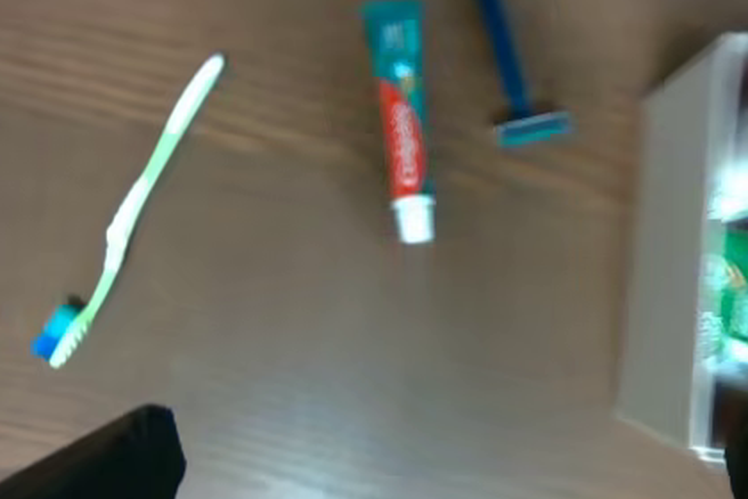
Q: Is 8 inches more than the distance from the fingertips to the toothpaste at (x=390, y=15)?
A: No.
Q: For the next grasp on the toothbrush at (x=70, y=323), shift left or shift right?
A: Left.
Q: distance from camera to the toothbrush?
A: 12.0 inches.
